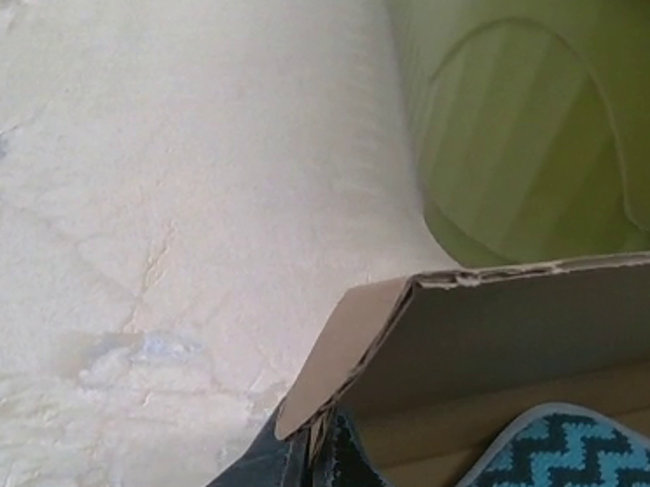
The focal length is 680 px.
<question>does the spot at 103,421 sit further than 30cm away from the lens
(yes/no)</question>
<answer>No.</answer>
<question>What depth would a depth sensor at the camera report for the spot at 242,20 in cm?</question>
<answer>42.8cm.</answer>
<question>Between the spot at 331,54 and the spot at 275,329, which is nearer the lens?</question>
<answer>The spot at 275,329.</answer>
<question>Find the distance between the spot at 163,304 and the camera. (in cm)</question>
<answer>28.3cm.</answer>
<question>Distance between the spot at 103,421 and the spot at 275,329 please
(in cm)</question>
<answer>7.6cm.</answer>
